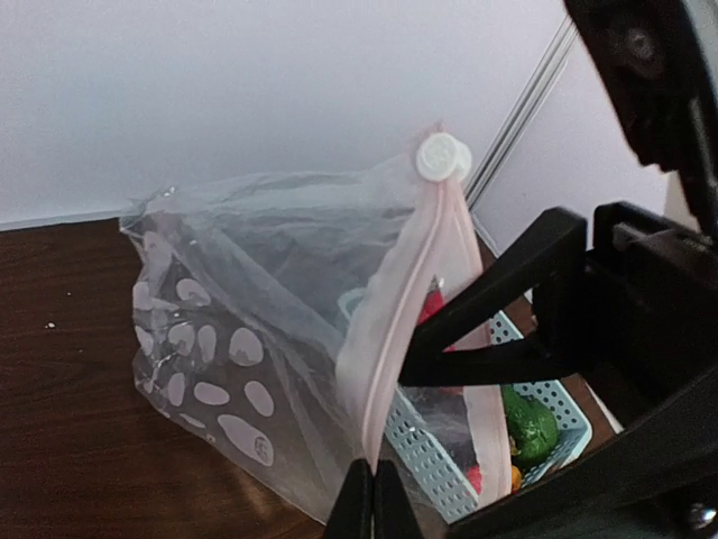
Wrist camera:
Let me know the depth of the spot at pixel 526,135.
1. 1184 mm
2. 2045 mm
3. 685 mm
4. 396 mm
3
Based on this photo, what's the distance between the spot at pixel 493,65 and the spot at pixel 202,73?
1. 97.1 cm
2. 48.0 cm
2
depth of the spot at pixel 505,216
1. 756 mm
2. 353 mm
1
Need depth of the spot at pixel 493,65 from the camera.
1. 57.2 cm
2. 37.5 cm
1
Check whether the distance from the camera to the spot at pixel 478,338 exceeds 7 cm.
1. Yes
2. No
1
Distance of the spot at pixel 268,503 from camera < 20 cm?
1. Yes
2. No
2
